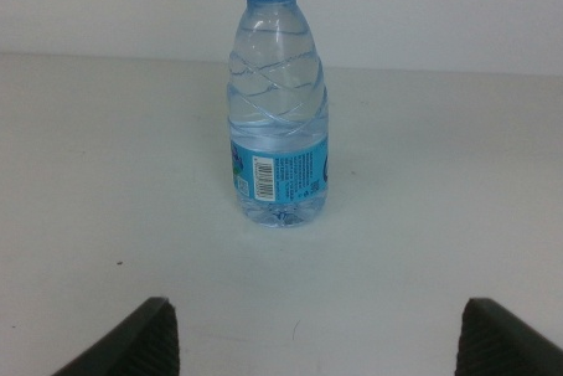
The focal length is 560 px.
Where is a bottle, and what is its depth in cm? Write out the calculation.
Location: (274, 87)
Opposite edges: (229, 97), (325, 91)
Size in pixels = sqrt((325 - 229)^2 + (97 - 91)^2) = 96 px
Physical size ≈ 6.0 cm
Distance from the camera = focal length * physical size / size in pixels = 560 * 6.0 / 96 = 35.0 cm
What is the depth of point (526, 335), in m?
0.10
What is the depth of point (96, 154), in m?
0.48
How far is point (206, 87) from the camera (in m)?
0.60
